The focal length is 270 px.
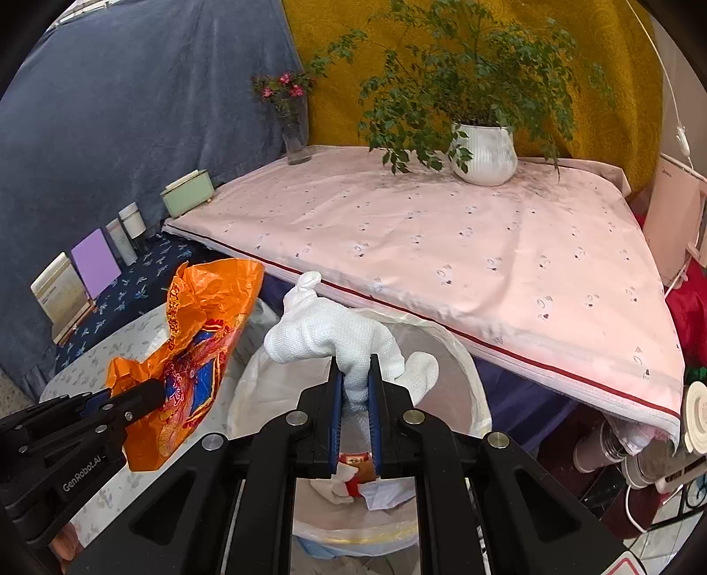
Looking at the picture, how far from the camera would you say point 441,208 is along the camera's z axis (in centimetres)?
45.4

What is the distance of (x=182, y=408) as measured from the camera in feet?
0.40

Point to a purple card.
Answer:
(95, 263)

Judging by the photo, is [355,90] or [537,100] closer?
[537,100]

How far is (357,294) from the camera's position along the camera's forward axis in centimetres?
33.2

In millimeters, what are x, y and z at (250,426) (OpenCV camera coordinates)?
(-104, 128, 237)

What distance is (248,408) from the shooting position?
0.810 feet

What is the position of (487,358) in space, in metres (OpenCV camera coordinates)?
(0.131, 0.061, 0.245)

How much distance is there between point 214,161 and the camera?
0.91 meters

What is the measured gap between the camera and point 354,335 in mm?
113

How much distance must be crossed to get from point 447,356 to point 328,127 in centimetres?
106.9

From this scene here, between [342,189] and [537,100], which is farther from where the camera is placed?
[342,189]

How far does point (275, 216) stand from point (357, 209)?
0.616 feet

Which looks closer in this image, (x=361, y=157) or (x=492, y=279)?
(x=492, y=279)

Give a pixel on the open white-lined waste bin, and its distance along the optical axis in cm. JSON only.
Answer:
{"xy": [464, 376], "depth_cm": 23.5}

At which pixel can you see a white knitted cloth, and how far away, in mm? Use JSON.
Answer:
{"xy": [336, 341], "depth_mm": 112}

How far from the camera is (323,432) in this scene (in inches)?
2.91

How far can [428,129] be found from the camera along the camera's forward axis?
478 mm

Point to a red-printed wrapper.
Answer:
(358, 476)

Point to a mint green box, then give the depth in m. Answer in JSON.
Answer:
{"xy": [188, 193], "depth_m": 0.762}

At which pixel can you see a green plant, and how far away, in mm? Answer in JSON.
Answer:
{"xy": [479, 81], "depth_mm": 323}

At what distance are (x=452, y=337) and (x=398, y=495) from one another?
0.22 m

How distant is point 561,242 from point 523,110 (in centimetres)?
23.1
